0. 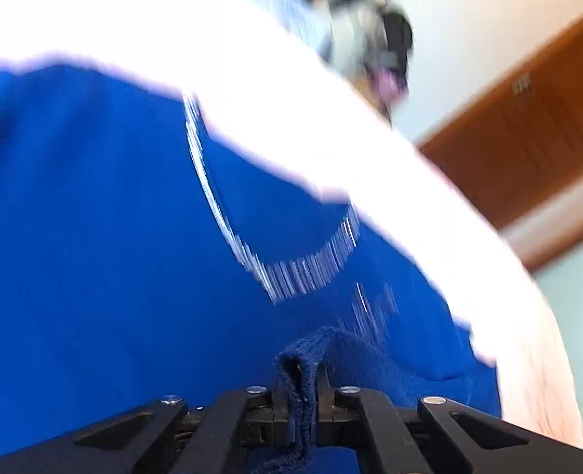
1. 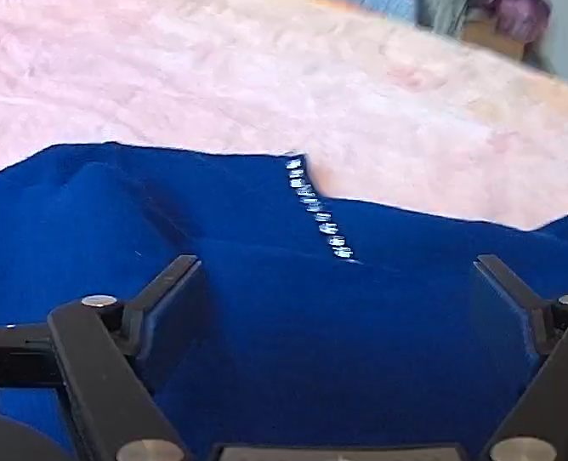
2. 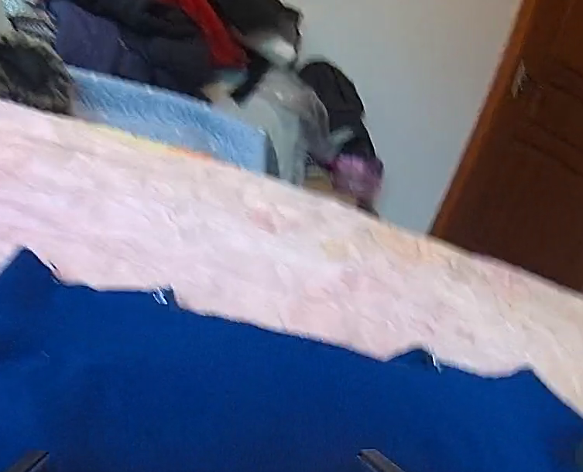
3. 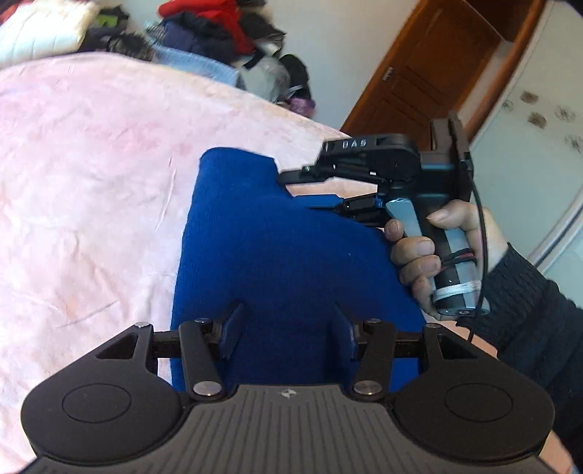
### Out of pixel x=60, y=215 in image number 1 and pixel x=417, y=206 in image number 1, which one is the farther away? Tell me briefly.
Pixel x=417, y=206 in image number 1, I'd say.

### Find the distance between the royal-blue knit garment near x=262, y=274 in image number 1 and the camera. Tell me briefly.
Its depth is about 9.7 inches.

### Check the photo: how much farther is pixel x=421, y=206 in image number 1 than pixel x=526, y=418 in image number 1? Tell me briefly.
Pixel x=421, y=206 in image number 1 is farther by 10.3 inches.

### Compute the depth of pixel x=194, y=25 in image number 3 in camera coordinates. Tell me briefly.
44.0 inches, roughly.

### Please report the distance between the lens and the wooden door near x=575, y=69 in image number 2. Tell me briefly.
85.0 inches or so.

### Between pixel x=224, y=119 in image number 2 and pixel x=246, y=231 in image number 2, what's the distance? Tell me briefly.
Just about 17.1 inches.

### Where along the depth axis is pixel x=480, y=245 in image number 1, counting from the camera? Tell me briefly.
Approximately 11.4 inches.

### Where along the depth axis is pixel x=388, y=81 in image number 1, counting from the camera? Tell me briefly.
Somewhere near 17.3 inches.

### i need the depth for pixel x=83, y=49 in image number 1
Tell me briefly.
14.1 inches, roughly.

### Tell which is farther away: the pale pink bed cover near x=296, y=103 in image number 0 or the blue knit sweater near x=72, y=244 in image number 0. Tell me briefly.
The pale pink bed cover, by depth.

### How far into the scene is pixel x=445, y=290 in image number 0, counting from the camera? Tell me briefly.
Around 16.2 inches.

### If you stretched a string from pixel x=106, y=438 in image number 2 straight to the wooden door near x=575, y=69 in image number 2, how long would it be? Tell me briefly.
Approximately 97.3 inches.

